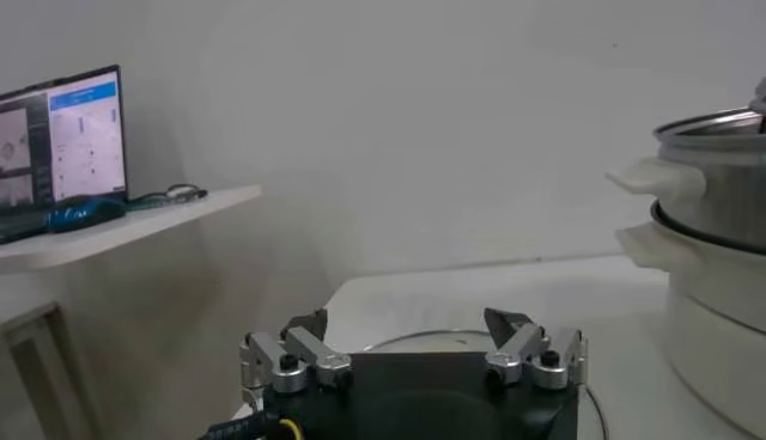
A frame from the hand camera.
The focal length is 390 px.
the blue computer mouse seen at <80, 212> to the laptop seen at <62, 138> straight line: 15.4 inches.
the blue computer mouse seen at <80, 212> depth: 17.9 inches.
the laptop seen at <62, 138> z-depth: 28.5 inches.
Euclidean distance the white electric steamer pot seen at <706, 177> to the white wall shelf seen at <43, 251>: 21.1 inches.
